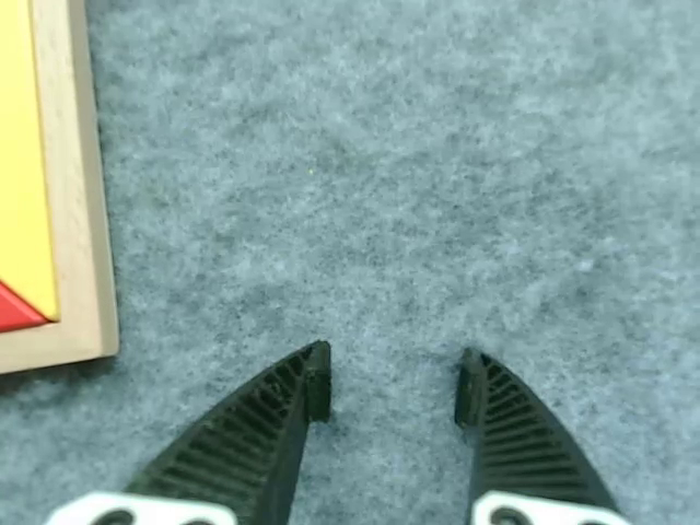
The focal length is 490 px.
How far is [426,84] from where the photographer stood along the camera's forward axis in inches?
4.96

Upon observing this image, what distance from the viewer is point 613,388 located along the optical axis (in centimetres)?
11.9

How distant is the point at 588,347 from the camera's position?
0.120m

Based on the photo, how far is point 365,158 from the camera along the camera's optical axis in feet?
0.412

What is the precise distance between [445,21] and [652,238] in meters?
0.075

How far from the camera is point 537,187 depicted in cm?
12.3

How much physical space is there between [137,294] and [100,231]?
0.71 inches

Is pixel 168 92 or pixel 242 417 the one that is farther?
pixel 168 92

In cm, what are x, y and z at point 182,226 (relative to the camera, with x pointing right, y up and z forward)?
(-4.6, 0.9, 12.7)

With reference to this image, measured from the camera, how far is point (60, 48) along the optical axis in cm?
12.3

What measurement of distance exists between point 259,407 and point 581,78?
10.9 cm

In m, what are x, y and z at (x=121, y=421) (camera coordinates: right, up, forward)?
(-0.060, -0.040, 0.124)

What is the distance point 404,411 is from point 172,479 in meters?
0.059

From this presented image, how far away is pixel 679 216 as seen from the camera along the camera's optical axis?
121mm

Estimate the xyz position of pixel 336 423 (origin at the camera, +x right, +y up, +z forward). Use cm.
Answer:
(-0.7, -4.0, 12.2)

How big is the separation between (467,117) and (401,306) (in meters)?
0.051

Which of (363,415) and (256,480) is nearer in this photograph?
(256,480)

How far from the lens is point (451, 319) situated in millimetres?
122

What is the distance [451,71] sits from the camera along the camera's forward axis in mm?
126

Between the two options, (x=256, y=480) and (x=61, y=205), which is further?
(x=61, y=205)
